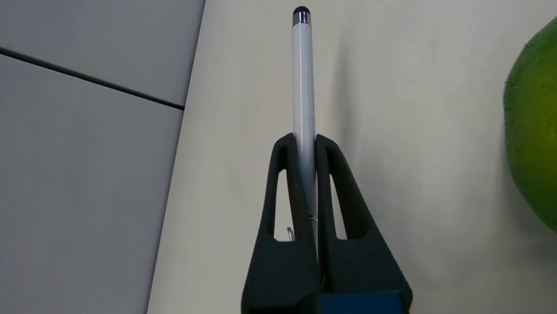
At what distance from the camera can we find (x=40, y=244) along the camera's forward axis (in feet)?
0.572

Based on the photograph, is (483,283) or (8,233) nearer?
(483,283)

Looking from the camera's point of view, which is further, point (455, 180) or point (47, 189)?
point (47, 189)

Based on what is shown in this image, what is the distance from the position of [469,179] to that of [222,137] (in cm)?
15.3

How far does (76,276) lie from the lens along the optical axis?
0.192 metres

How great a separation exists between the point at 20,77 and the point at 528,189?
8.76 inches

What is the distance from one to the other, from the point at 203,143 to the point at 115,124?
0.059 meters

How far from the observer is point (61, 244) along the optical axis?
18.3 cm

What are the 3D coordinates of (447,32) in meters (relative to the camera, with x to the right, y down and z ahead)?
(0.084, -0.062, 0.149)

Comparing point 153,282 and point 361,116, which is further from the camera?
point 153,282

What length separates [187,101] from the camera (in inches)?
9.65

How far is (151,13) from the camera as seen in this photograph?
0.211 metres

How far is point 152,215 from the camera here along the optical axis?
0.232 m

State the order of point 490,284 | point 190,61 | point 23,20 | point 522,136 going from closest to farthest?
point 522,136 → point 490,284 → point 23,20 → point 190,61

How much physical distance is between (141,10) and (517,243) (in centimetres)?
24.5

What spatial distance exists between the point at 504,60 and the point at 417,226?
0.085 m

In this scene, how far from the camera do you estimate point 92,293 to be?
203mm

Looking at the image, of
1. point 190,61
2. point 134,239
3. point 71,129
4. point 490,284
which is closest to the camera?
point 490,284

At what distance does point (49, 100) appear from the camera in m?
0.169

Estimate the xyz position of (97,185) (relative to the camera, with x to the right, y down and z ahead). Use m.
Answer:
(-0.115, 0.018, 0.196)

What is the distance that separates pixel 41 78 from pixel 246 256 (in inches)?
6.01

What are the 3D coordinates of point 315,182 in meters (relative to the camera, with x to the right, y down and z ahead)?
(0.014, 0.010, 0.114)

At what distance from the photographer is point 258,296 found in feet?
0.227
